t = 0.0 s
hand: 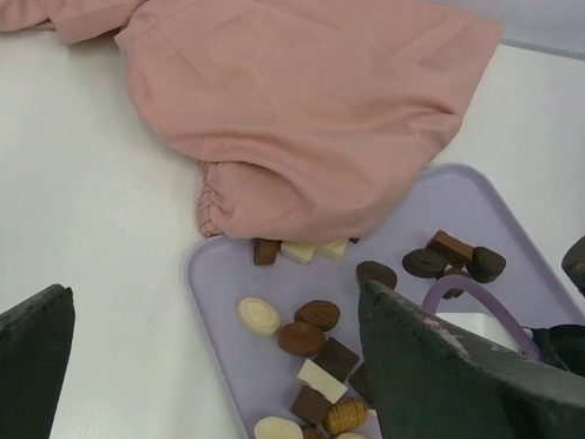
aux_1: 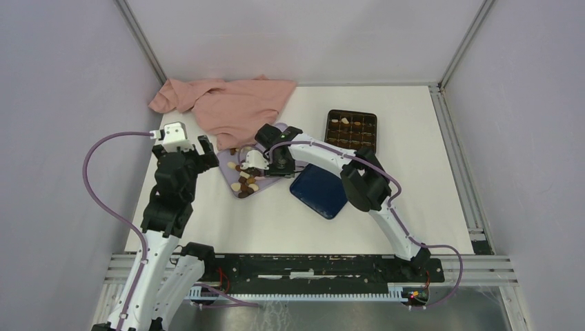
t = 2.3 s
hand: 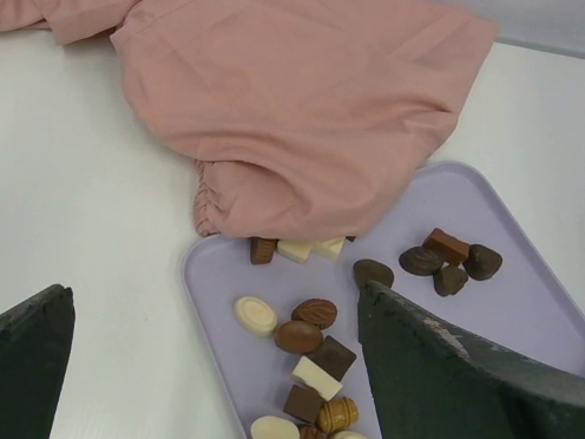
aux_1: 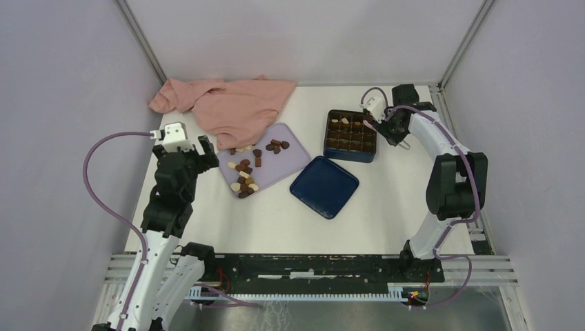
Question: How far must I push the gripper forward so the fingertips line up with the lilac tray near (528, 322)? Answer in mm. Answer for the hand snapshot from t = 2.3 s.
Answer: For the fingertips to be even with the lilac tray near (528, 322), the arm must advance 129 mm.

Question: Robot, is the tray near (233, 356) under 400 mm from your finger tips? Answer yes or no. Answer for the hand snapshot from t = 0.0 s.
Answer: Yes.

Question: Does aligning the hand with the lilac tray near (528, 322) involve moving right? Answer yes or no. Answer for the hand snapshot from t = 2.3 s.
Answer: Yes.

